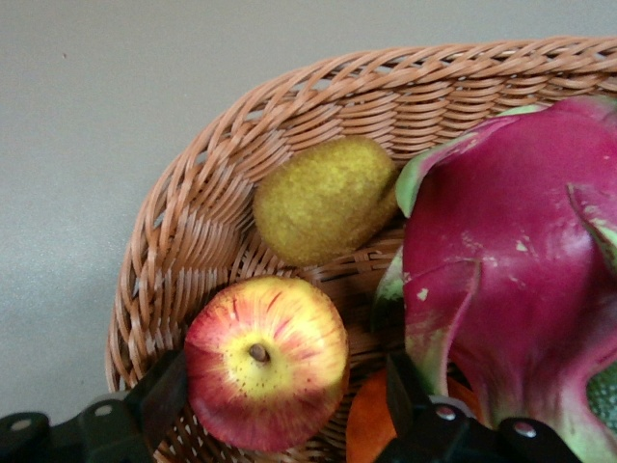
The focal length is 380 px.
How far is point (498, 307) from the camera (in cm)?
12.3
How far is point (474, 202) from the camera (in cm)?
13.0
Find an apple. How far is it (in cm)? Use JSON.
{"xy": [264, 363], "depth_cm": 14.6}
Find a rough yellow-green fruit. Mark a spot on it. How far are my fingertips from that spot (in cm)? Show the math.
Where the fingertips would meet: at (288, 377), depth ~ 16.4 cm
Rough yellow-green fruit: at (325, 199), depth ~ 14.9 cm
Ahead = object depth - fingertip depth = 14.9 - 16.4 = -1.5 cm
Right of the fingertips ~ 1.6 cm
Down from the fingertips ~ -7.7 cm
Straight-line distance = sqrt(ahead**2 + right**2 + down**2) = sqrt((-1.5)**2 + 1.6**2 + (-7.7)**2) = 8.0 cm
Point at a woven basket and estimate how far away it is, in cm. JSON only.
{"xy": [194, 221], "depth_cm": 15.6}
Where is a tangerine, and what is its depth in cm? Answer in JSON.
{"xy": [372, 425], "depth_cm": 15.9}
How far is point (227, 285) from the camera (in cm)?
19.5
